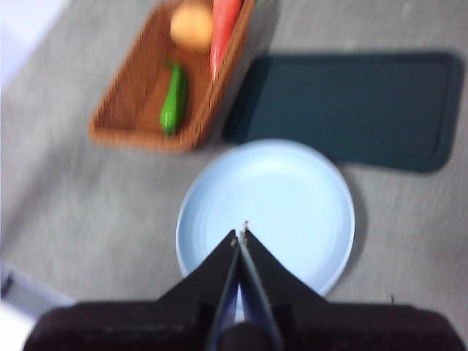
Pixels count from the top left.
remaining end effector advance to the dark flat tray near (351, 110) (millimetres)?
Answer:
About 291 mm.
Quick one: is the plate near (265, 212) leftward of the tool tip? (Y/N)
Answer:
N
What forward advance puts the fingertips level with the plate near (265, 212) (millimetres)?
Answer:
Approximately 237 mm.
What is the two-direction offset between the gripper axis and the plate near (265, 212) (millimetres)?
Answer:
To line the gripper up with the plate near (265, 212) in its own frame, it should move 29 mm right and 108 mm down.
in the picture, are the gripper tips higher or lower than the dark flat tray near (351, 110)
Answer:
In the picture, the gripper tips appear lower than the dark flat tray near (351, 110).
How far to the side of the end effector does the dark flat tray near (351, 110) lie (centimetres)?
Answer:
For the dark flat tray near (351, 110): 13.3 cm right.
